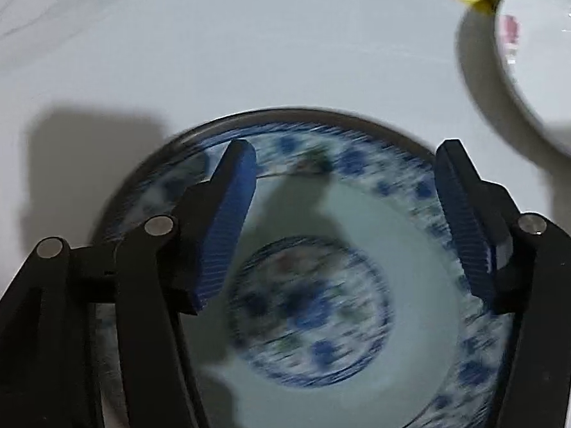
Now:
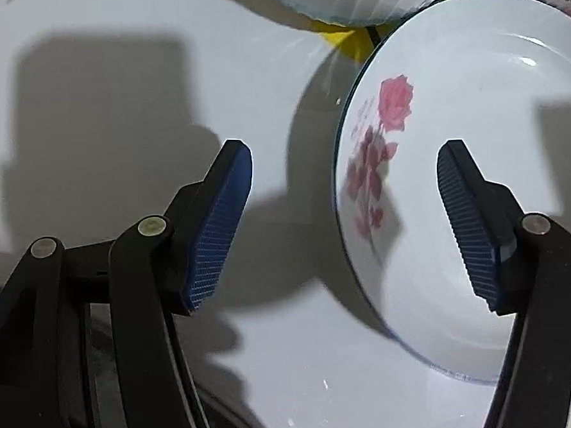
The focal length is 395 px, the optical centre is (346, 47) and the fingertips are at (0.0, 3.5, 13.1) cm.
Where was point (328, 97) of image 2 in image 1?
[474, 30]
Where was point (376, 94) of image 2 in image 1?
[501, 21]
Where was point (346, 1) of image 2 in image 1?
out of view
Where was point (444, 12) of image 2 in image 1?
out of view
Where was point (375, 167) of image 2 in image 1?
[507, 58]
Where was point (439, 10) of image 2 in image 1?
out of view
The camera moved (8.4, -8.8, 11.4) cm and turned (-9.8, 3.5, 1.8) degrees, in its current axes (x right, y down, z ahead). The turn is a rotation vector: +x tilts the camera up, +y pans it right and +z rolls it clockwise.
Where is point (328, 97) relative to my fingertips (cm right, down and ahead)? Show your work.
Same point in image 1: (474, 30)
Lens distortion: small
Without the rotation = (474, 30) rotated by (9.8, -3.5, -1.8) degrees = (449, -42)
Parallax in y = -42 − 97 = -139 px
Pixels from centre = -42 − 47 = -89 px
Depth = (focal length × move down − pixels from centre × move ahead) / parallax = (395 × (-8.8) − (-89) × 11.4) / (-139) = (-3476 − (-1014.6)) / (-139) = -2461.4 / (-139) = 17.7 cm
Right of the camera = (x − centre x) × depth / focal length = (328 − 346) × 17.7 / 395 = -0.8 cm
Down from the camera = (y − centre y) × depth / focal length = (97 − 47) × 17.7 / 395 = 2.2 cm
Offset = (right, down, depth) − fingertips = (-0.8, 2.2, 17.7) − (0.0, 3.5, 13.1) = (-0.8, -1.3, 4.6) cm
Between the fingers? no
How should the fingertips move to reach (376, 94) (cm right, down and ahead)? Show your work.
Same point in image 1: (501, 21)
Lens distortion: small
Without the rotation = (501, 21) rotated by (9.8, -3.5, -1.8) degrees = (476, -52)
Parallax in y = -52 − 94 = -146 px
Pixels from centre = -52 − 47 = -99 px
Depth = (focal length × move down − pixels from centre × move ahead) / parallax = (395 × (-8.8) − (-99) × 11.4) / (-146) = (-3476 − (-1128.6)) / (-146) = -2347.4 / (-146) = 16.1 cm
Right of the camera = (x − centre x) × depth / focal length = (376 − 346) × 16.1 / 395 = 1.2 cm
Down from the camera = (y − centre y) × depth / focal length = (94 − 47) × 16.1 / 395 = 1.9 cm
Offset = (right, down, depth) − fingertips = (1.2, 1.9, 16.1) − (0.0, 3.5, 13.1) = (1.2, -1.6, 3.0) cm
Between the fingers? no
